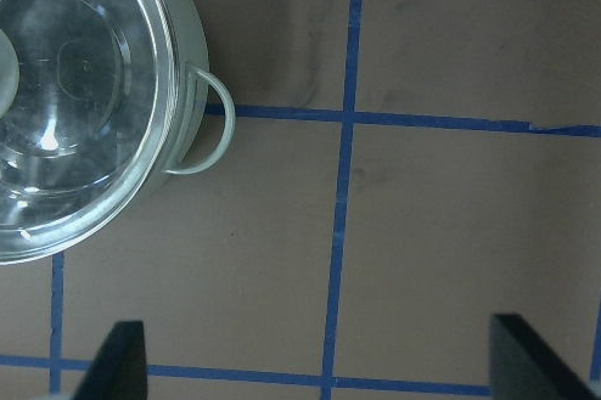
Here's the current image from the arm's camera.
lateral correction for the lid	Left: 155 mm
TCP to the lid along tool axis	161 mm
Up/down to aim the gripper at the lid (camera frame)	Up
